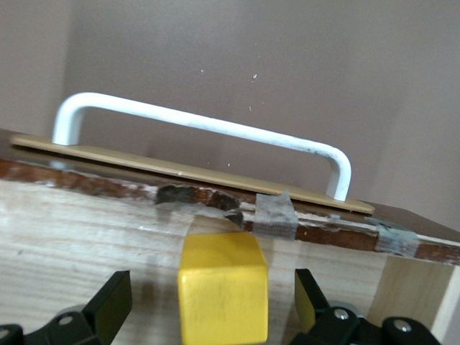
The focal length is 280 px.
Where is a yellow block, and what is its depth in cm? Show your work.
Location: (223, 278)
Endpoints: (179, 288), (267, 288)
Size in pixels = 267 - 179 = 88 px
Physical size ≈ 4.7 cm
Depth = focal length × physical size / size in pixels = 280 × 4.7 / 88 = 15.0 cm
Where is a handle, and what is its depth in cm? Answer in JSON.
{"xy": [70, 113], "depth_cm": 13.8}
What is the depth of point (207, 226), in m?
0.19
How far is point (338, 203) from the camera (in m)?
0.15
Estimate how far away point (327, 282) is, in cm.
20.7
